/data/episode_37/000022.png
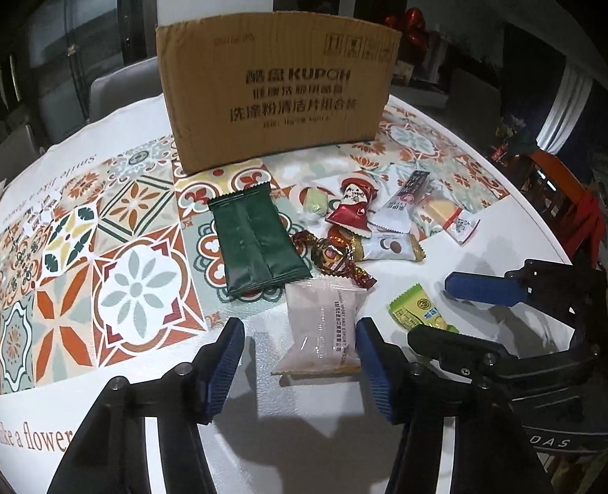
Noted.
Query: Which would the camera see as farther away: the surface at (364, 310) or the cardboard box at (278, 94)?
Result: cardboard box at (278, 94)
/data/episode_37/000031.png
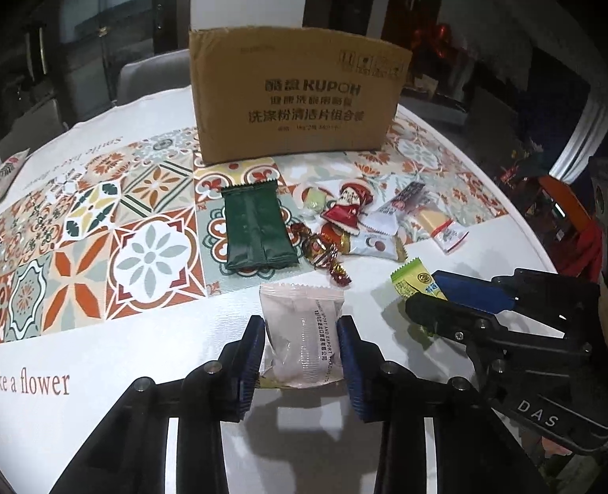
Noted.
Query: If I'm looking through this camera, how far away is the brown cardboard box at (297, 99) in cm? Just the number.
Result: 21.2
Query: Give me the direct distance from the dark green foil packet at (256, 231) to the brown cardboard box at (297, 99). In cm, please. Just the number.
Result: 14.3
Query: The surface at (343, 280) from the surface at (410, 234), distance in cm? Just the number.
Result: 9.4
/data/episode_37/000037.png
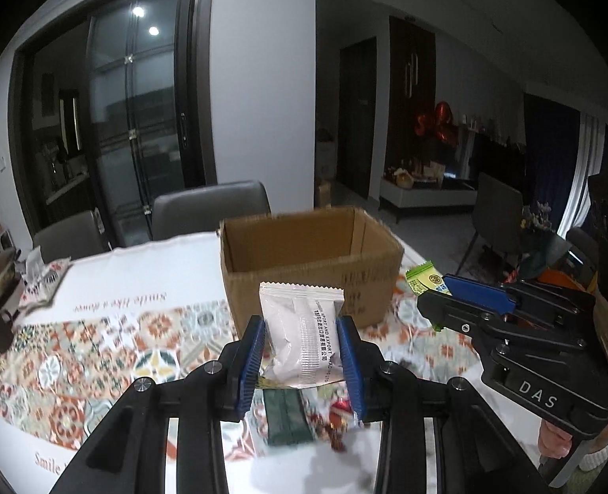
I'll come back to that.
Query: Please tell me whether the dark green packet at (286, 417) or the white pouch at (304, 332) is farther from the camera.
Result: dark green packet
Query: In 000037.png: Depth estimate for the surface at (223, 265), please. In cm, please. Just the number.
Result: 26.2
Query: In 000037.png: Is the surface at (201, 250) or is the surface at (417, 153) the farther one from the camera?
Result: surface at (417, 153)
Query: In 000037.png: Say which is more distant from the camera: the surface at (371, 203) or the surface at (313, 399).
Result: surface at (371, 203)
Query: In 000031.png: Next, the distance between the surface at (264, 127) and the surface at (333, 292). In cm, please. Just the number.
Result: 18.6
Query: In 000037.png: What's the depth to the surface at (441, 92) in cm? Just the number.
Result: 209.2
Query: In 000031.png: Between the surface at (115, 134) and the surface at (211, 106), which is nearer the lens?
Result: surface at (211, 106)
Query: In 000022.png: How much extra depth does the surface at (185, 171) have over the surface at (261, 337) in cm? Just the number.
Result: 7.4
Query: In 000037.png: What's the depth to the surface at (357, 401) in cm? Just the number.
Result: 6.8
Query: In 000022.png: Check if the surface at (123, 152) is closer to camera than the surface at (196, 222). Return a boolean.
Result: false
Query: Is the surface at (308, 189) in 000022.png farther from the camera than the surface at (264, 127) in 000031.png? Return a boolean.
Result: false
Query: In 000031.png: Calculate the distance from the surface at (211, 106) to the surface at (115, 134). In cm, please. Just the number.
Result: 28.9
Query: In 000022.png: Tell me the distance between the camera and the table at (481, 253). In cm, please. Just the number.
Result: 18.7
